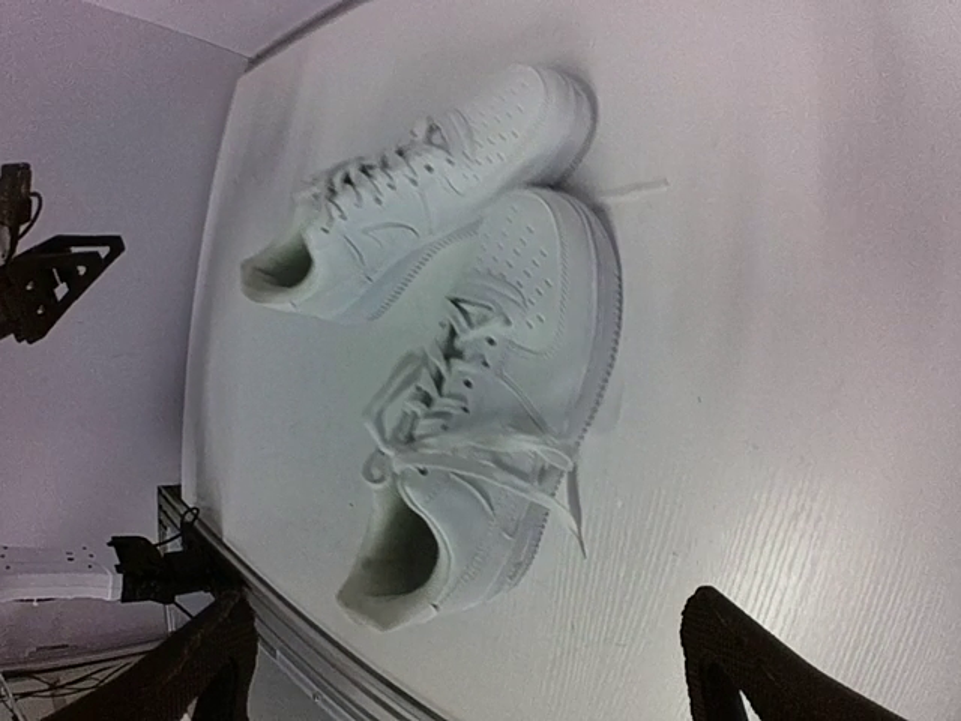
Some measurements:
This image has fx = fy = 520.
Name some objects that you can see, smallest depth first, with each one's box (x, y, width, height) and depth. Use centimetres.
white sneaker: [338, 189, 284, 440]; 28.5 cm
white sneaker: [242, 66, 353, 257]; 32.4 cm

